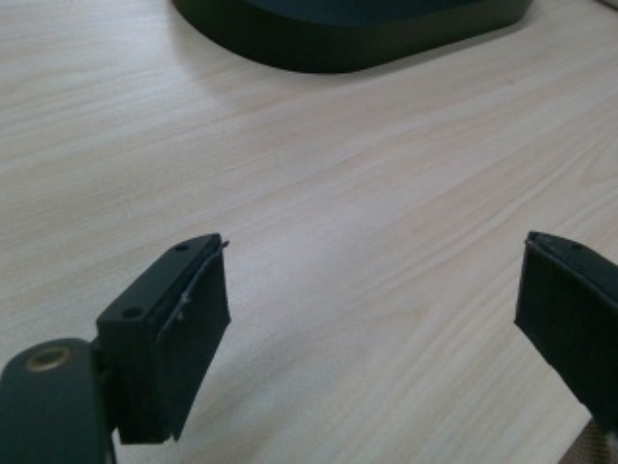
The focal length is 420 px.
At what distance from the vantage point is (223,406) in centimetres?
13.3

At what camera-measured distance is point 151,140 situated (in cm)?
18.0

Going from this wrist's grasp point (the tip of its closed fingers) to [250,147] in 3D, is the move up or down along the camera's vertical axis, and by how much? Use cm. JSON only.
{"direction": "up", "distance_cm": 4.5}

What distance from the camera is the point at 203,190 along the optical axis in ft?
0.567

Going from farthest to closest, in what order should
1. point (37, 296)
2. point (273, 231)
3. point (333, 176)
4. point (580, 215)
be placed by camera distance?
point (580, 215), point (333, 176), point (273, 231), point (37, 296)

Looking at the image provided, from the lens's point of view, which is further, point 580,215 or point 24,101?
point 580,215

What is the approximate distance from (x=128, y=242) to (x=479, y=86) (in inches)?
8.60

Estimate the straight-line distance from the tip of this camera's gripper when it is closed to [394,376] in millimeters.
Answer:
59

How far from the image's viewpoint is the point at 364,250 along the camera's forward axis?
6.84 inches

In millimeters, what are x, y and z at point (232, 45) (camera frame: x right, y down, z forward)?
(-39, -95, 216)

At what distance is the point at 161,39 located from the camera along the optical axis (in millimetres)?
212

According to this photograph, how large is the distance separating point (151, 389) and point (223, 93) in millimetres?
164

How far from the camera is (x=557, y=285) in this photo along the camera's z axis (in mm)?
82

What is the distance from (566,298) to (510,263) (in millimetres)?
115

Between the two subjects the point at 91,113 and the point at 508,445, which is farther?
the point at 91,113

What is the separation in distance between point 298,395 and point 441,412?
52 millimetres

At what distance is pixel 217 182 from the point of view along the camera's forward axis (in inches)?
6.93

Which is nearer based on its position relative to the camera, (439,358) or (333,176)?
(439,358)

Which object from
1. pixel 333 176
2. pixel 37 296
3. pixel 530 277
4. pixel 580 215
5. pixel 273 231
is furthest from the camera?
pixel 580 215

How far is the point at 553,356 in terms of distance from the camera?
84mm

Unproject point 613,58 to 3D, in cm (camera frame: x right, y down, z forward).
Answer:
(23.9, -13.6, 31.3)

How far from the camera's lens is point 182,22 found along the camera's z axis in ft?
0.730

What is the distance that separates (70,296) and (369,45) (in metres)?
0.183

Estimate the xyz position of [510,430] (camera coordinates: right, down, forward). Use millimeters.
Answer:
(73, 72, 147)

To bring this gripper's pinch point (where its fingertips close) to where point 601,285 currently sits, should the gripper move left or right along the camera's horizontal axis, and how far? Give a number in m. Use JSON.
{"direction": "right", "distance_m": 0.036}

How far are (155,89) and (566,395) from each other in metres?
0.218

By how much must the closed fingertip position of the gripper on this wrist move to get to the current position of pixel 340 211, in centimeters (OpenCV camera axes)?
(-0.2, -1.6, 6.9)
